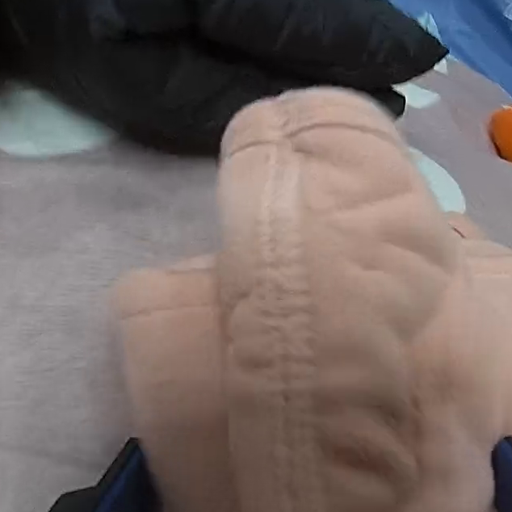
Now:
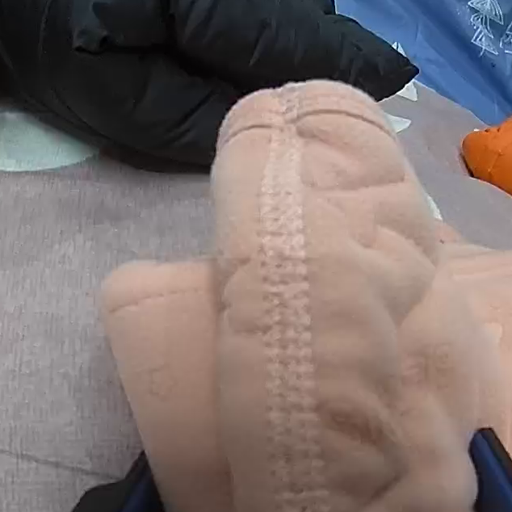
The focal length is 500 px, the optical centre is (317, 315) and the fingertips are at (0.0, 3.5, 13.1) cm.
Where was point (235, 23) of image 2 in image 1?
[261, 7]
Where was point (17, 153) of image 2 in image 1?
[37, 136]
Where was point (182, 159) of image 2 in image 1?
[207, 142]
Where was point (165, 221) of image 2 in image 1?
[187, 208]
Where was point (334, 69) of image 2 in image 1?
[363, 50]
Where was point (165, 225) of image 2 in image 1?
[188, 212]
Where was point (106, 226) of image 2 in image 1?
[127, 213]
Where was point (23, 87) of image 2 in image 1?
[41, 67]
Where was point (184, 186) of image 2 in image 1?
[208, 171]
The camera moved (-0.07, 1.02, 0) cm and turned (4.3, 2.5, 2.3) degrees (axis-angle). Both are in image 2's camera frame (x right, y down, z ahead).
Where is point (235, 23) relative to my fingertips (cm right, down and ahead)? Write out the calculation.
In image 1: (261, 7)
Lens distortion: too large to triangulate
Depth by eye: about 16.5 cm
Right of the camera: about -3.1 cm
Down from the camera: about -11.1 cm
From the fingertips = (right, down, depth) - fingertips = (-3.1, -11.1, 16.5) - (0.0, 3.5, 13.1) = (-3.1, -14.6, 3.4) cm
Between the fingers? no
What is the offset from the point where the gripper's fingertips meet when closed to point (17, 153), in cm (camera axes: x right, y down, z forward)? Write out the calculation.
In image 1: (37, 136)
Lens distortion: significant, but it mostly cancels in the depth
Corrected for the turn = (37, 136) rotated by (-4.3, -2.5, -2.3) degrees = (8, 185)
Shift in y = 185 - 153 = 32 px
Pixels from centre = 185 - 315 = -130 px
Depth = (focal length * move down - pixels from centre * move ahead) / shift = (500 * 1.02 - (-130) * 0) / 32 = (510 - 0) / 32 = 510 / 32 = 15.9 cm
Right of the camera: about -11.5 cm
Down from the camera: about -6.2 cm
From the fingertips = (right, down, depth) - fingertips = (-11.5, -6.2, 15.9) - (0.0, 3.5, 13.1) = (-11.5, -9.7, 2.8) cm
Between the fingers? no
